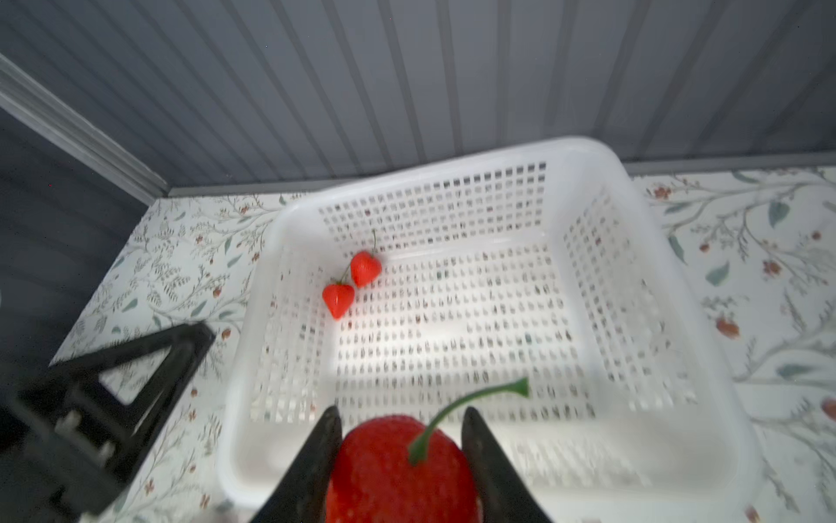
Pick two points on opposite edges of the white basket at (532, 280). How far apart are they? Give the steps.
Actual size ≈ 35.5 cm
Edges: (246, 316), (710, 334)
Size in pixels = √((710 − 246)² + (334 − 316)²) = 464 px
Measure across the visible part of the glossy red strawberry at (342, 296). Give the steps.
Actual size ≈ 3.6 cm
Edges: (326, 305), (354, 290)
Size in pixels = √((354 − 326)² + (305 − 290)²) = 32 px
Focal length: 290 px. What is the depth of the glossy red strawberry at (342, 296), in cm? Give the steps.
Depth = focal length × actual size / size in pixels = 290 × 3.6 / 32 = 32.6 cm
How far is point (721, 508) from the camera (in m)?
0.148
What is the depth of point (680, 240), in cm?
30.7
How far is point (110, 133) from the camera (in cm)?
51.5
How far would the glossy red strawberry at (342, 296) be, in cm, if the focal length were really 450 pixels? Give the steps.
Depth = focal length × actual size / size in pixels = 450 × 3.6 / 32 = 50.6 cm
